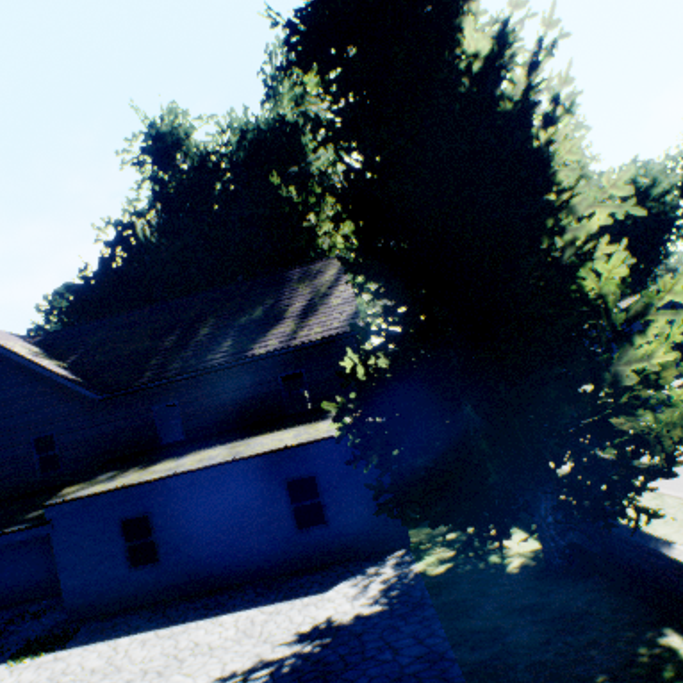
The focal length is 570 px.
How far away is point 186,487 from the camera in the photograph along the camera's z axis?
15947 mm

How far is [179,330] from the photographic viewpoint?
2424 centimetres

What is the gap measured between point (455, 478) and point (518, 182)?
5572 millimetres

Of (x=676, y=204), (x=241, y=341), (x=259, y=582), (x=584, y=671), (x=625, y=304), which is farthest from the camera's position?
(x=625, y=304)

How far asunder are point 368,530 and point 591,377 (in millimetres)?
7976

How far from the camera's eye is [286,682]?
8.46 m

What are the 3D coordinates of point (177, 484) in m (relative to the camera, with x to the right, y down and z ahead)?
(-4.78, 4.17, 15.91)

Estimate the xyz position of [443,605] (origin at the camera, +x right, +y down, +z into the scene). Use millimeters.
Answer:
(1865, 4945, 10371)

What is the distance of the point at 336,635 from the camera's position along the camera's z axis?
9971mm

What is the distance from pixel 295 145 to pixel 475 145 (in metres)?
26.5

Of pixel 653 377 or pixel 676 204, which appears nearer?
pixel 653 377

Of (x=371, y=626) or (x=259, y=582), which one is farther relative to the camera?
(x=259, y=582)

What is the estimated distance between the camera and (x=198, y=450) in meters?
18.5

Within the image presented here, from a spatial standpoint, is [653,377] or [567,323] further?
[653,377]

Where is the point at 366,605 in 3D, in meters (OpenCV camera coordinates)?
(0.49, 5.42, 11.27)

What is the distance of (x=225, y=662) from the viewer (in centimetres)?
979

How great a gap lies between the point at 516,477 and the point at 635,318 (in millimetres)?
3312

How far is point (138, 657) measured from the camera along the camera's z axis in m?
11.1

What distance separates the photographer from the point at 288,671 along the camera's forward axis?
8844mm

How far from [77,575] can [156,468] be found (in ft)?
12.4

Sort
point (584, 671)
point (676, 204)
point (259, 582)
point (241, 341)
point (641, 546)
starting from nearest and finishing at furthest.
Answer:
point (584, 671)
point (641, 546)
point (259, 582)
point (241, 341)
point (676, 204)

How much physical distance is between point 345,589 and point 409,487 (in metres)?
4.06

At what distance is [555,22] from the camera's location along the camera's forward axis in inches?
474
